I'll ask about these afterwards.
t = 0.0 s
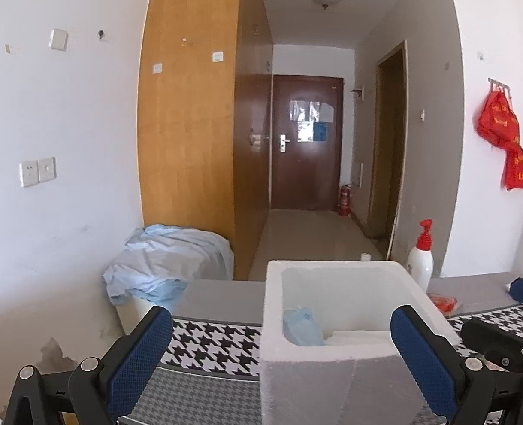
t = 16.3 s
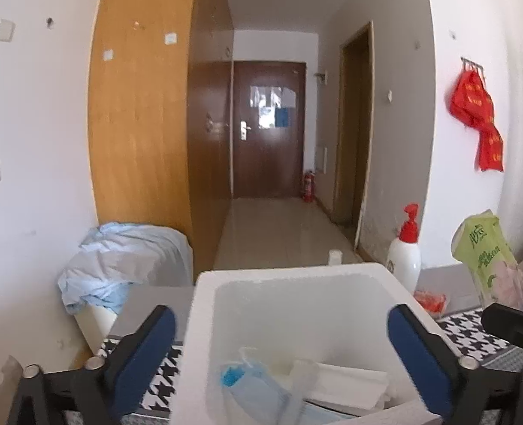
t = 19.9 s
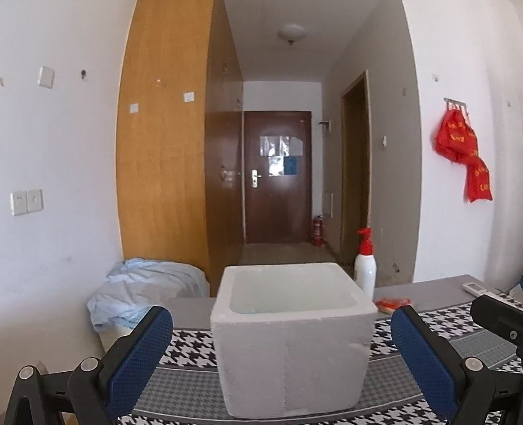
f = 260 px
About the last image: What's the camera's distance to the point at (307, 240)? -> 400.9 cm.
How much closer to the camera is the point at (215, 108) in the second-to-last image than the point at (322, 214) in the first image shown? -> 162.3 cm.
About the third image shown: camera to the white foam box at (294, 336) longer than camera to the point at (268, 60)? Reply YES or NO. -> NO.
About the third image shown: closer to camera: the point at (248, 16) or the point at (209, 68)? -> The point at (209, 68).
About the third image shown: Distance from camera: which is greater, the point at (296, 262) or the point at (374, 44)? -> The point at (296, 262).
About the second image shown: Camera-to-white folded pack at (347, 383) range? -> 18.5 cm.
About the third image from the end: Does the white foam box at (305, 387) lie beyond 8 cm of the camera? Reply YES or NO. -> YES.
